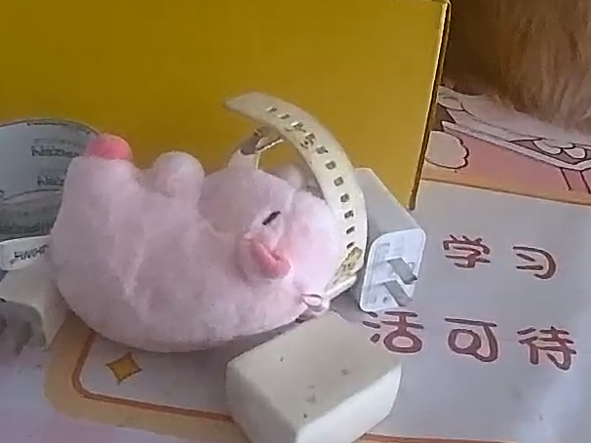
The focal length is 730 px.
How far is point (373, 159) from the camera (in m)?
0.368
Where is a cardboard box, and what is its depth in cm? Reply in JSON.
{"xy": [137, 13], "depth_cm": 33.2}
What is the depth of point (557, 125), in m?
0.473
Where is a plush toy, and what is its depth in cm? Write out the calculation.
Location: (163, 255)
Opposite edges: (52, 229), (331, 278)
Apparent span = √((331 - 52)² + (278 - 229)²) = 283 px
Physical span ≈ 10.5 cm
Depth = focal length × physical span / apparent span = 730 × 10.5 / 283 = 27.1 cm
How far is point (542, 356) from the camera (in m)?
0.307
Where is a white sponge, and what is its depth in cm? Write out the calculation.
Location: (315, 387)
Opposite edges: (244, 432), (378, 346)
Apparent span = √((378 - 244)² + (432 - 346)²) = 159 px
Physical span ≈ 5.9 cm
Depth = focal length × physical span / apparent span = 730 × 5.9 / 159 = 27.1 cm
